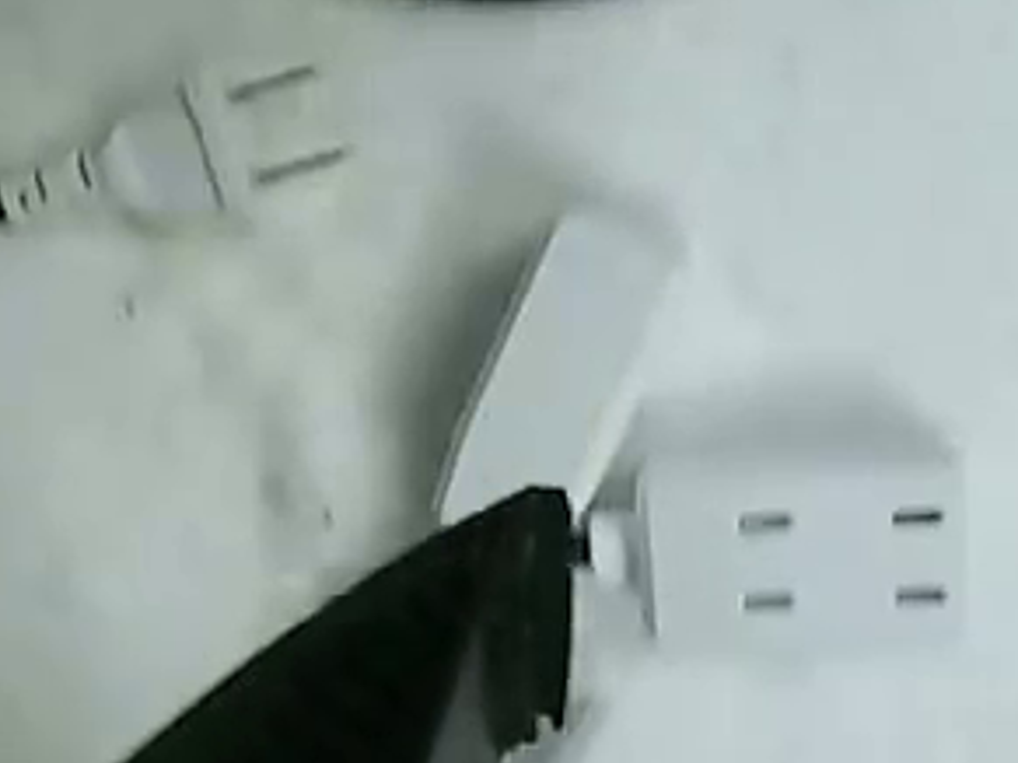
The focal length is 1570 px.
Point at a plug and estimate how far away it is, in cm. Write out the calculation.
Position in the image: (204, 148)
Edges: (66, 209), (319, 106)
Span in the image = sqrt((319 - 66)^2 + (209 - 106)^2) = 273 px
Actual span ≈ 4.0 cm
Depth = focal length * actual span / span in the image = 1570 * 4.0 / 273 = 23.0 cm
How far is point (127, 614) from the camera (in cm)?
24.5
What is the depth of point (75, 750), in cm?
24.9
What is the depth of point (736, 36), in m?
0.232
